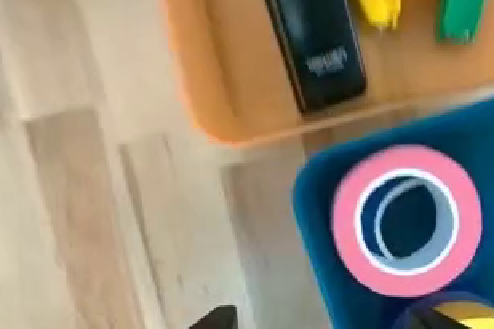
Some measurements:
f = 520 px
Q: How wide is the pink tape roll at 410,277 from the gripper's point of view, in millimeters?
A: About 59 mm.
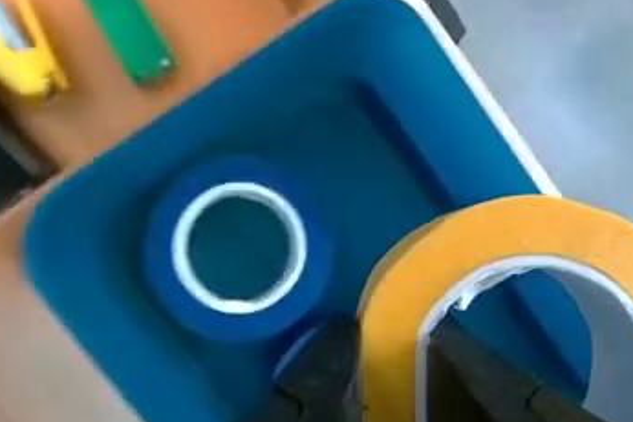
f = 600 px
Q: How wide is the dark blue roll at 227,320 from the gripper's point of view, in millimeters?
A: About 59 mm.
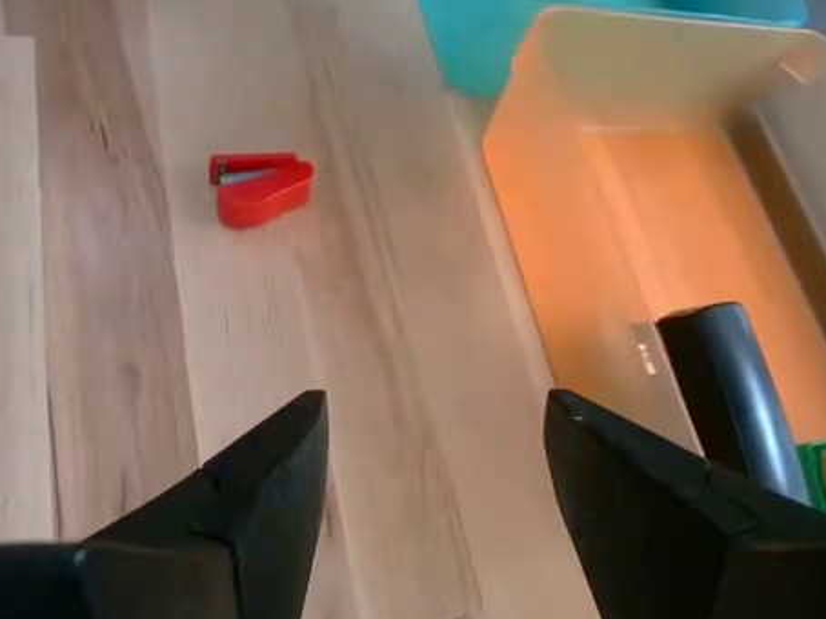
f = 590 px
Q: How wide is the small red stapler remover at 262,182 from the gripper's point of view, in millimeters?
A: About 36 mm.
